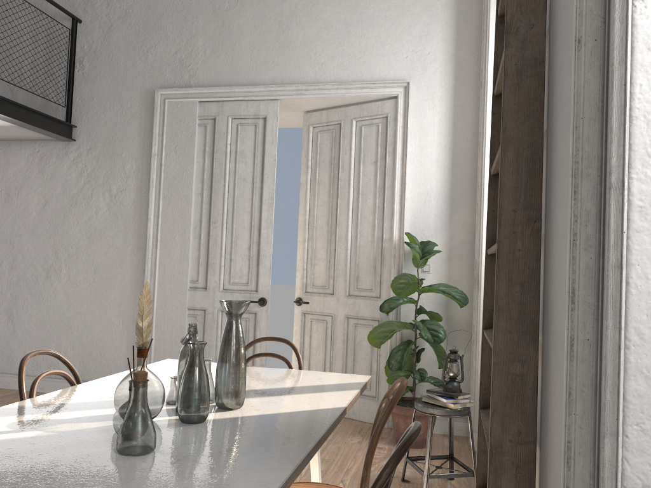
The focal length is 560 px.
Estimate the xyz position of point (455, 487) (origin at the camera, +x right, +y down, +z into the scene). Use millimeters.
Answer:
(793, 1458, 3440)

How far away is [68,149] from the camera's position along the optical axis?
5.53 meters

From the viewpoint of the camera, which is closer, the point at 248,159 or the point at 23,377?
the point at 23,377

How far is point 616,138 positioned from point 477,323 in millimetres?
3692

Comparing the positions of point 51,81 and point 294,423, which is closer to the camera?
point 294,423

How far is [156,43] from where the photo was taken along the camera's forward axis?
5.37 metres

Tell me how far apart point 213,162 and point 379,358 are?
233cm

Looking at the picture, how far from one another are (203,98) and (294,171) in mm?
41249

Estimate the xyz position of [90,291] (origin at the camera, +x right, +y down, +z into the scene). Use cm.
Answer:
(-225, 41, 540)

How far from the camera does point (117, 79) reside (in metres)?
5.45

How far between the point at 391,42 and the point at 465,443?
133 inches

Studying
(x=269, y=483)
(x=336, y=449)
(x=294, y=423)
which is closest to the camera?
(x=269, y=483)

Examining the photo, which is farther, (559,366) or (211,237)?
(211,237)

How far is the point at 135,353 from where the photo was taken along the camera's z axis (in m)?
5.27

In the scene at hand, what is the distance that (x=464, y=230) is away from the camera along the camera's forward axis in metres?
4.66

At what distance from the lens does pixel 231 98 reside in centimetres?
516

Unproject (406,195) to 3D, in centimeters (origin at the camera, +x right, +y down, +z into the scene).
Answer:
(69, -45, 478)

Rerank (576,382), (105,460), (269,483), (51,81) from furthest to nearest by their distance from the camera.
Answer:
1. (51,81)
2. (105,460)
3. (269,483)
4. (576,382)

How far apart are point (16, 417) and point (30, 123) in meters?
3.87

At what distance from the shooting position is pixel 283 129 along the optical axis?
45.1 meters

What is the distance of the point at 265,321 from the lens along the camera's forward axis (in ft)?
16.5

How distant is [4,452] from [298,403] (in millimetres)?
992

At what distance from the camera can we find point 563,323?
108 centimetres
